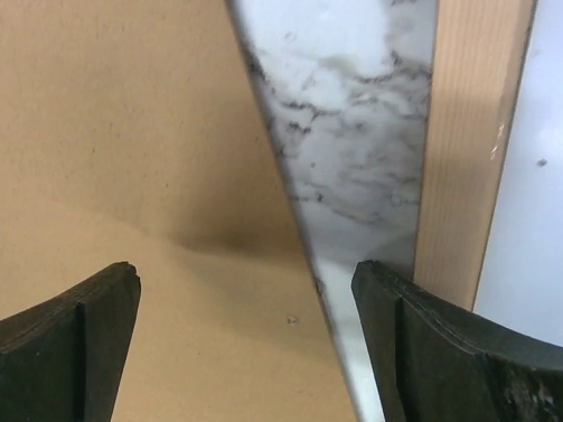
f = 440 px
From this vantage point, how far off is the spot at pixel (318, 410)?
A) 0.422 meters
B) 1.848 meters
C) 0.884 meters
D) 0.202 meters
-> D)
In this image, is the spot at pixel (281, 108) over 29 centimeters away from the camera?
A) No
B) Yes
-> A)
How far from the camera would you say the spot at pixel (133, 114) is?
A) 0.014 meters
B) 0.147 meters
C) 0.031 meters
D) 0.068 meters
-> B)
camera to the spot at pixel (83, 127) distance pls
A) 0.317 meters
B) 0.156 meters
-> B)
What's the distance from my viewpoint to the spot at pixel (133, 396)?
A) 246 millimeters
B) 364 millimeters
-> A)
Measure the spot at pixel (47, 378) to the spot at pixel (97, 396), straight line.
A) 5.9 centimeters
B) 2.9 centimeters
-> B)
